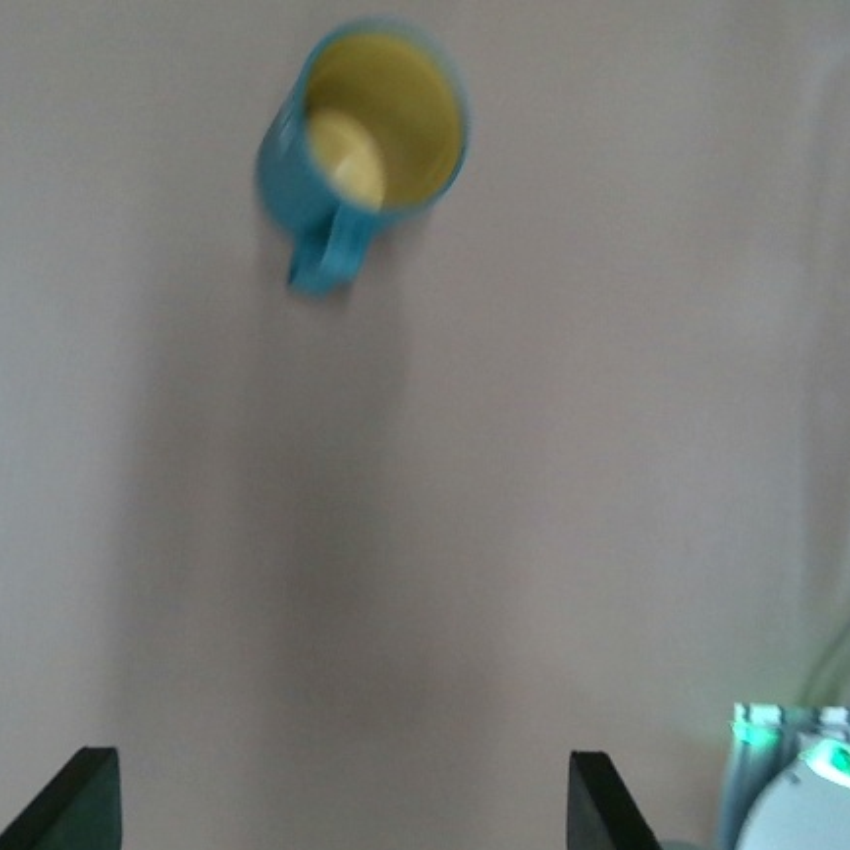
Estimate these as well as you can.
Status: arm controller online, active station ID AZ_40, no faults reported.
As viewed from the wrist camera, by how much is the cup @ column 360, row 148 above or below the gripper's line? Measure in mm. Answer in JSON. Count down as positive.
Answer:
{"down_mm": -216}
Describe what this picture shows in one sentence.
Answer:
A blue mug with a yellow inside sits on a plain greyish surface, with two dark gripper fingers at the bottom edge and a device with a glowing green light in the bottom right corner.
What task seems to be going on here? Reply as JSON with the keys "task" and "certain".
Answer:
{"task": "possibly moving the gripper towards the mug to pick it up", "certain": false}
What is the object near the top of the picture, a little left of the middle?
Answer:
It is a mug with a handle.
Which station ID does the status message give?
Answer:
Station ID AZ_40
How far must the jaws travel forward to reach the level of the cup @ column 360, row 148? Measure in mm. Answer in JSON.
Answer:
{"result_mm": 258}
